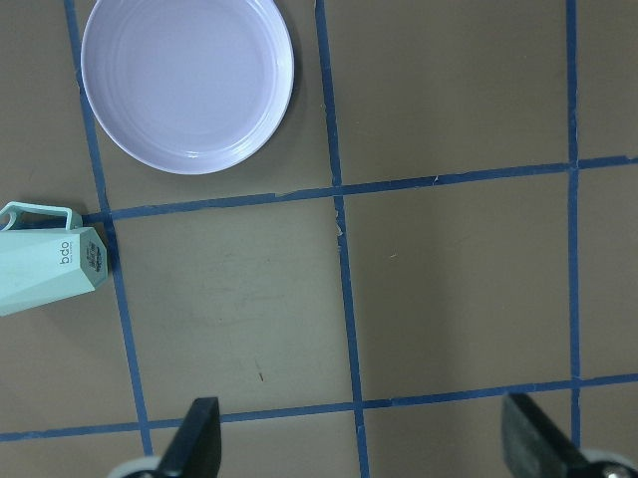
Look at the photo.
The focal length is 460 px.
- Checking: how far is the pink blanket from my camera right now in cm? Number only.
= pink blanket not visible
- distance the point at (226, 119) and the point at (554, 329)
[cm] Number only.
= 41.1
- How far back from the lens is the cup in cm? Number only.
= 42.7
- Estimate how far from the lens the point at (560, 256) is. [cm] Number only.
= 48.7
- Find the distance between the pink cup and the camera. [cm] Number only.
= can't see any pink cup
